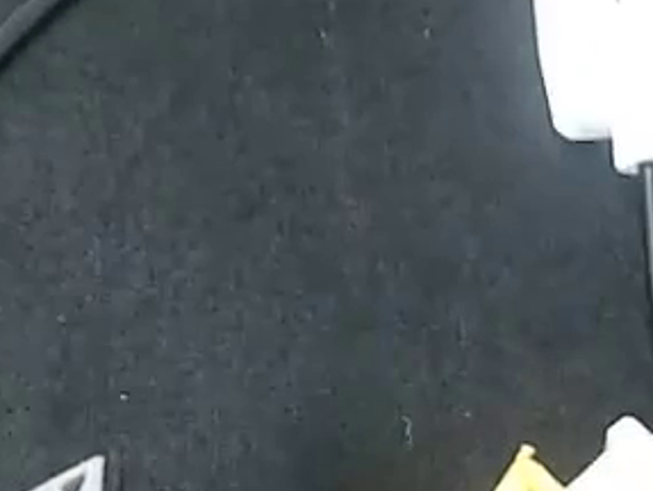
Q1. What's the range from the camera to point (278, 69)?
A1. around 0.192 m

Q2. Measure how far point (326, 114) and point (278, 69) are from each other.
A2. around 0.013 m

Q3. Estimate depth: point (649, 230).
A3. around 0.179 m

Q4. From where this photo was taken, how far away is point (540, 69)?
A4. around 0.191 m

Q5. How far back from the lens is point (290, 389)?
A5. around 0.169 m

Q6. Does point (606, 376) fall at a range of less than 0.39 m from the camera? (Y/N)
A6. Y

